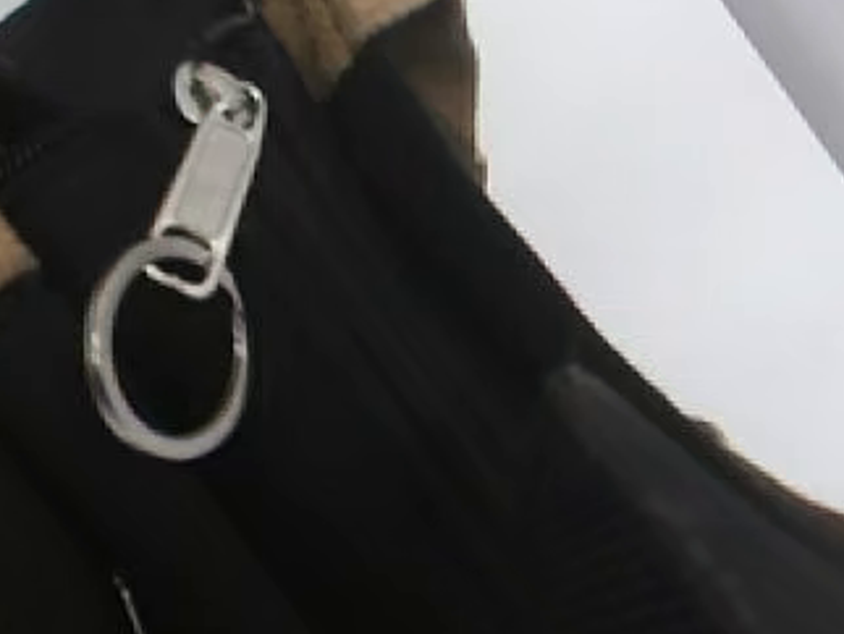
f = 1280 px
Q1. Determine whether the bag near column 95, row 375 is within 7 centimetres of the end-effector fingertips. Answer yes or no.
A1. Yes

